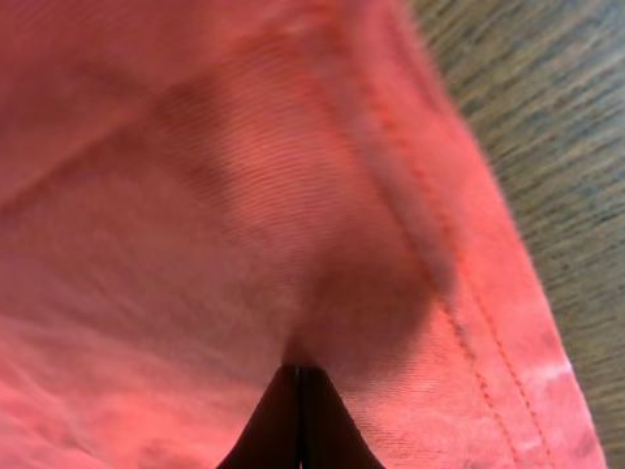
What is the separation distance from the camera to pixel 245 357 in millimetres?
94

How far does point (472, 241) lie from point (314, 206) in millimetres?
25

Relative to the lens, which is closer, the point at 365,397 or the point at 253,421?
the point at 253,421

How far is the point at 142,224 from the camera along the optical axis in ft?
0.262

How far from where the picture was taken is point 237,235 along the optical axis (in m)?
0.075

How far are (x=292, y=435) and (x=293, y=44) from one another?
0.056 meters

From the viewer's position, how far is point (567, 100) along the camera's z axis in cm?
5.1

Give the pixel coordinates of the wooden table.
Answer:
(617, 196)

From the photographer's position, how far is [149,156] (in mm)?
71

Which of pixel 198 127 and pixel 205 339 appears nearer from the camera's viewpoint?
pixel 198 127

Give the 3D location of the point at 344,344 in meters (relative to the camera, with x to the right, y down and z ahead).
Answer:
(0.006, 0.022, 0.084)

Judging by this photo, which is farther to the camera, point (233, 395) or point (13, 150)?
point (233, 395)

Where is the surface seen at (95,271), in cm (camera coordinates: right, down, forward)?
(-4.8, 0.8, 9.1)

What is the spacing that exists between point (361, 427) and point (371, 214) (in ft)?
0.188

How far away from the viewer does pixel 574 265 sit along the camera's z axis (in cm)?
6.3

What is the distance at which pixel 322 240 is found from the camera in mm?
71

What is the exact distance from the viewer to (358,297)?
76 mm
